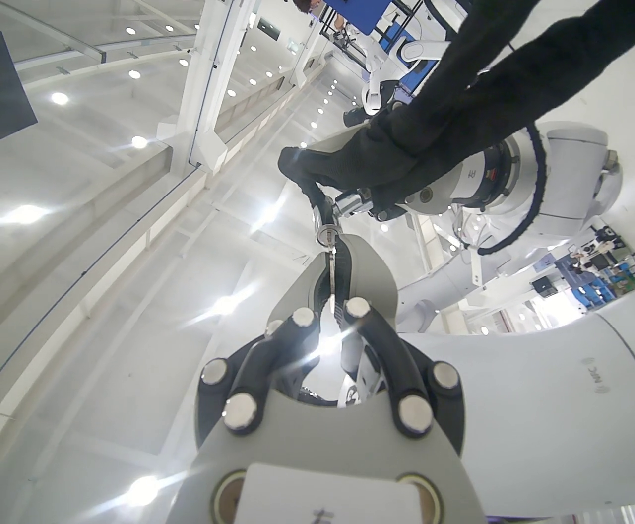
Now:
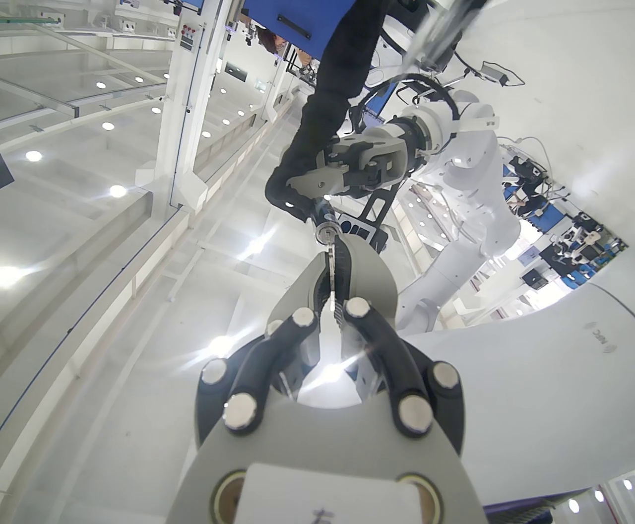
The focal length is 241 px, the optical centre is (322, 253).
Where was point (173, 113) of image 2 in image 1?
[200, 68]
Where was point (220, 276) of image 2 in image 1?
[231, 239]
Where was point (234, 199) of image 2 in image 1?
[253, 164]
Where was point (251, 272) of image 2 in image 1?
[261, 239]
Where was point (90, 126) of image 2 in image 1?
[116, 73]
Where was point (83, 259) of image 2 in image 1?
[101, 206]
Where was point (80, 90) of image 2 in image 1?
[110, 34]
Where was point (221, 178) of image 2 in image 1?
[242, 141]
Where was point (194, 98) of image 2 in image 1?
[222, 53]
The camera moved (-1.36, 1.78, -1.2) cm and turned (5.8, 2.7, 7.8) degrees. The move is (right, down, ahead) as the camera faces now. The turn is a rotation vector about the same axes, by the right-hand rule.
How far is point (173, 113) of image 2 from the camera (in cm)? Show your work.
In image 1: (200, 68)
Lens distortion: too large to triangulate
Depth: about 388.8 cm
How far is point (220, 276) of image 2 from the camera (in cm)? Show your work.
In image 1: (231, 239)
Lens distortion: small
Corrected for the turn = (231, 239) rotated by (-5.8, -2.7, -7.8) degrees = (218, 277)
Shift in x = 218 - 220 = -2 px, too small to triangulate
Depth: about 390.3 cm
